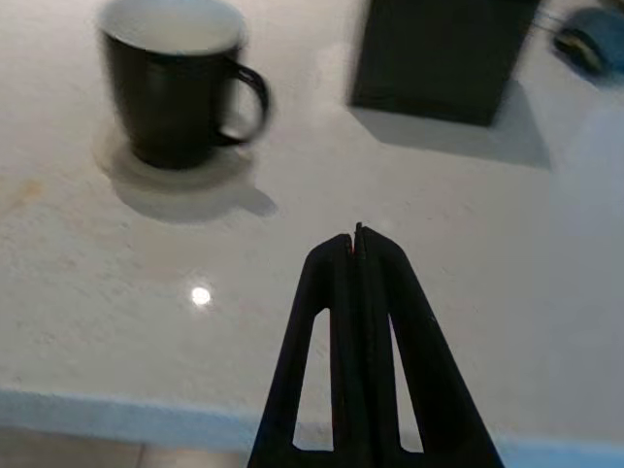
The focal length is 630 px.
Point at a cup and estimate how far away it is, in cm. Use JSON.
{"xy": [177, 82], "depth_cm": 35.7}
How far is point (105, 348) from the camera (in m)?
0.304
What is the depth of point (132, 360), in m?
0.301
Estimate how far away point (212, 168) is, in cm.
41.0
